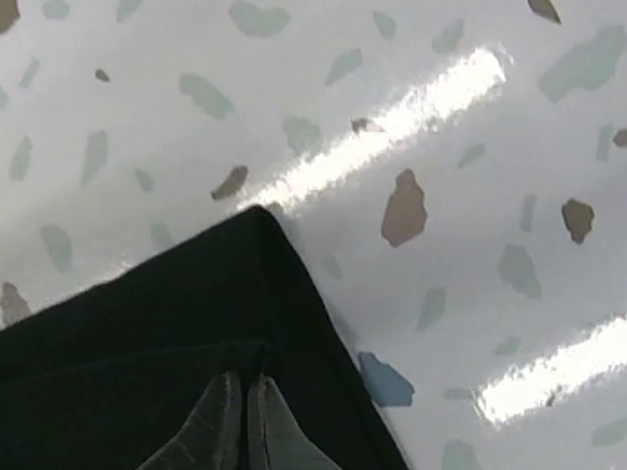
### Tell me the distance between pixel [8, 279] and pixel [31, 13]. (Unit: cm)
8.7 cm

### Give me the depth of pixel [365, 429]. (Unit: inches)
8.6 in

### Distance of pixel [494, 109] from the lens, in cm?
21.4 cm

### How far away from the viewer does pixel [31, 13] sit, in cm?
22.8 cm

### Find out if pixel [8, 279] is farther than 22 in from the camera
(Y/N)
N

